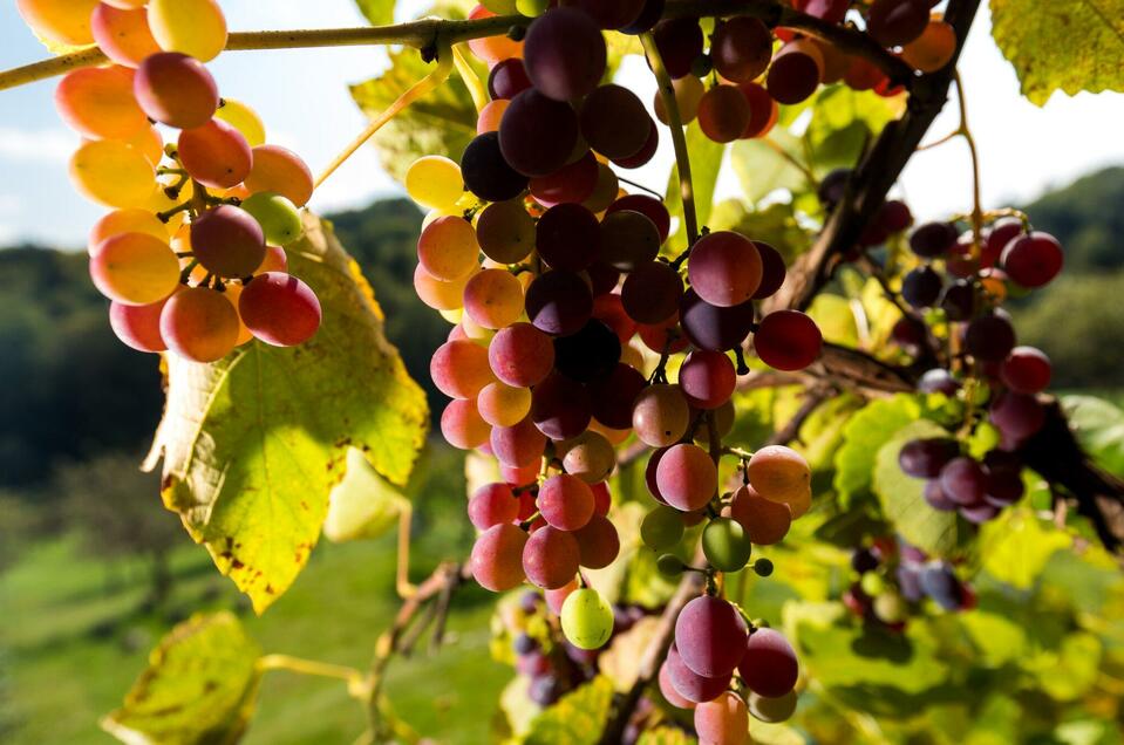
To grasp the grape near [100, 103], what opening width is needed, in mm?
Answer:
15mm.
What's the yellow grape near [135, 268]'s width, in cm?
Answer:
1.7cm.
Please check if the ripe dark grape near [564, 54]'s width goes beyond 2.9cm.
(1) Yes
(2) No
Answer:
(2)
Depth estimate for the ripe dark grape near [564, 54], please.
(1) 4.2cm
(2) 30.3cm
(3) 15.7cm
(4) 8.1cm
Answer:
(3)
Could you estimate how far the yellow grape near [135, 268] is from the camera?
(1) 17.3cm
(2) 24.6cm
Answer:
(1)
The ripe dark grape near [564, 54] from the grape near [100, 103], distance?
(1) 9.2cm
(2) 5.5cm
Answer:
(1)
